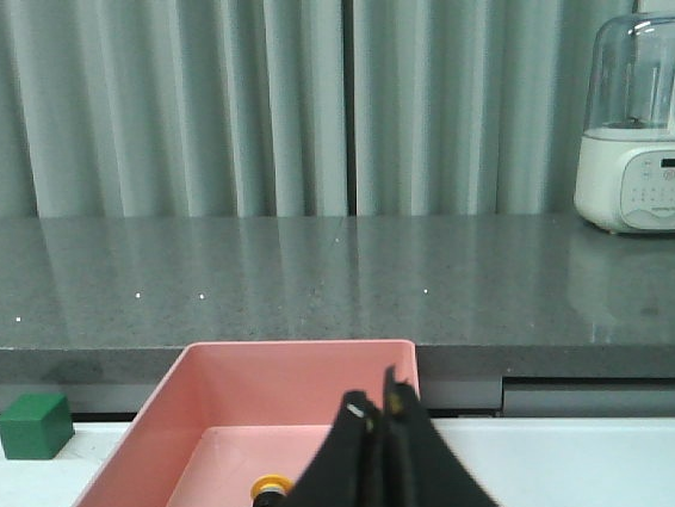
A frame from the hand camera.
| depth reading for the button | 19.4 inches |
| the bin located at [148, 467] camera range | 19.6 inches |
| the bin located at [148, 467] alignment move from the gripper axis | left 7.5 inches; down 10.1 inches |
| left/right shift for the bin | left 7.5 inches |
